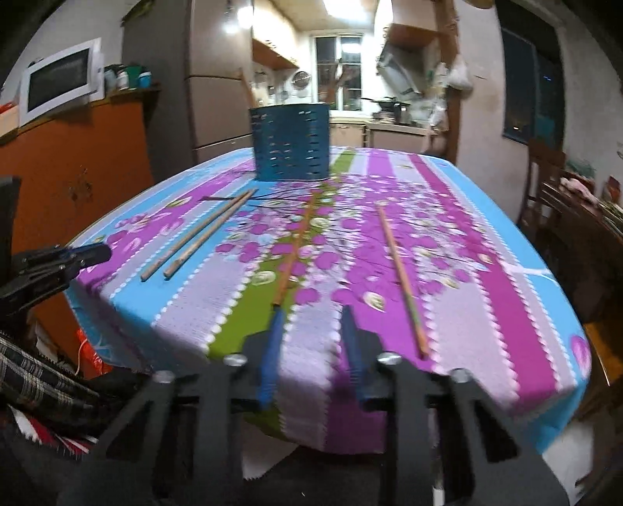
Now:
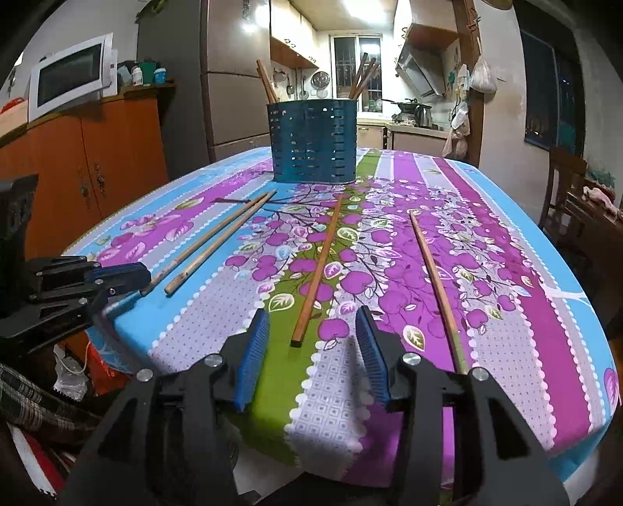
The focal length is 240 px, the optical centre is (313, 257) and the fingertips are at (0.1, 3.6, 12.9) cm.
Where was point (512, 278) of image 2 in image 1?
[471, 256]
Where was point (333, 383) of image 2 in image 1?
[307, 337]
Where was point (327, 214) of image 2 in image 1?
[303, 207]
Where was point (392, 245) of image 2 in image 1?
[359, 231]
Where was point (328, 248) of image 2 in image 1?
[303, 234]
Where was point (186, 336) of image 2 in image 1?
[184, 308]
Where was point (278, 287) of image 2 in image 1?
[261, 266]
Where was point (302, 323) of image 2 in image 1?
[281, 292]
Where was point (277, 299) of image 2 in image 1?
[260, 276]
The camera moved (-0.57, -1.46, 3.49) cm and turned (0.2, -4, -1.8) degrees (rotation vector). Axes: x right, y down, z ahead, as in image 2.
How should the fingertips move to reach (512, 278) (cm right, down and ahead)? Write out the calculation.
Same point in image 1: (471, 256)
Lens distortion: too large to triangulate
Estimated depth: about 16.5 cm
Right of the camera: about 18.7 cm
Down from the camera: about 1.9 cm
From the fingertips = (right, down, depth) - fingertips = (18.7, 1.9, 16.5) - (0.1, 3.6, 12.9) = (18.6, -1.7, 3.6) cm
Between the fingers? no
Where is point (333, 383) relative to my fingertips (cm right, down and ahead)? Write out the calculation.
Same point in image 1: (307, 337)
Lens distortion: too large to triangulate
Estimated depth: about 11.2 cm
Right of the camera: about 1.0 cm
Down from the camera: about 6.5 cm
From the fingertips = (right, down, depth) - fingertips = (1.0, 6.5, 11.2) - (0.1, 3.6, 12.9) = (0.9, 2.9, -1.7) cm
Between the fingers? no
